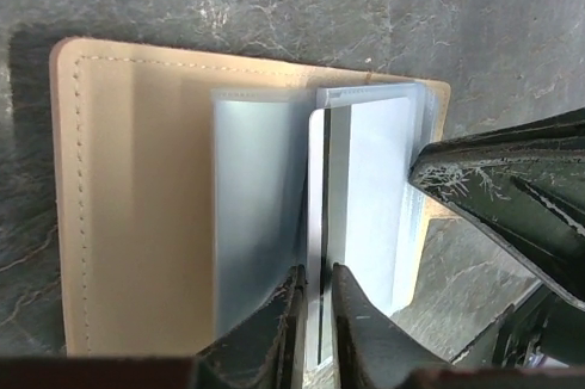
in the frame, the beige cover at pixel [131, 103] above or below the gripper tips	above
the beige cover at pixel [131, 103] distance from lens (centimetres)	10.0
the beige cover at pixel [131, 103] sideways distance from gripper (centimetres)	left by 3.9
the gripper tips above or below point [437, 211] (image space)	below
